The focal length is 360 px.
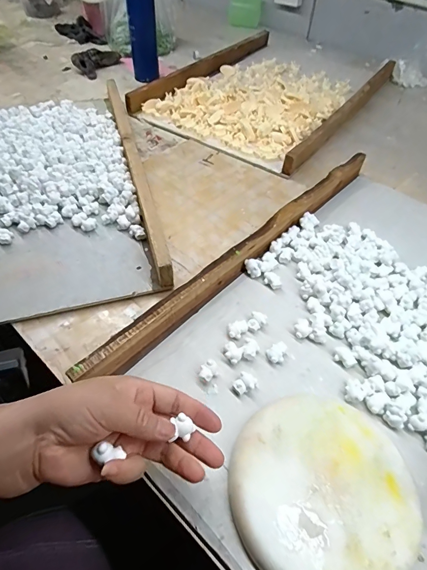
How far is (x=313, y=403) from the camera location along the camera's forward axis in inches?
14.38

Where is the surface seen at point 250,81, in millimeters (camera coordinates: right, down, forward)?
(92, -511, 905)

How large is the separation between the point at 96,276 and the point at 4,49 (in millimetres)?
920

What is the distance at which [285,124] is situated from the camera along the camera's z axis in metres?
0.728

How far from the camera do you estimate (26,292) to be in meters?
0.445

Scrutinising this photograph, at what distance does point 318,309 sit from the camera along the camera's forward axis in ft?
1.468

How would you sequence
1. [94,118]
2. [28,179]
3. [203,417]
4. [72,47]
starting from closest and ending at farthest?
[203,417] < [28,179] < [94,118] < [72,47]

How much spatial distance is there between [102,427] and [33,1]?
1491 mm

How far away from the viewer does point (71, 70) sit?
0.944 metres

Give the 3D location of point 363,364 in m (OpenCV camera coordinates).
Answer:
(0.170, 0.090, 0.406)

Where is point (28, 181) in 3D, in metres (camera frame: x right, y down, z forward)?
(-0.285, -0.159, 0.555)

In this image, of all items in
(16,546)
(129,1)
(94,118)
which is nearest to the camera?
(16,546)

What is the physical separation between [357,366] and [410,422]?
0.242ft

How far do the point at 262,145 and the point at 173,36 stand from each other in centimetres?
61.2

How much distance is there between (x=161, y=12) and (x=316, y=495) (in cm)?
121.2

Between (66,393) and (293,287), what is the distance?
31.6 cm

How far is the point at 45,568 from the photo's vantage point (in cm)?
39.6

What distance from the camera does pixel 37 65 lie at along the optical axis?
94.8 centimetres

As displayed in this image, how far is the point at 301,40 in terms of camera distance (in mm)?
1151

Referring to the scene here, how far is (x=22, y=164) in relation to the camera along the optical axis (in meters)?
0.578

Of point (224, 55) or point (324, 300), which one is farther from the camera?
point (224, 55)

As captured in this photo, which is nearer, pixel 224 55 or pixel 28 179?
pixel 28 179

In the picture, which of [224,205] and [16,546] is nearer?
[16,546]
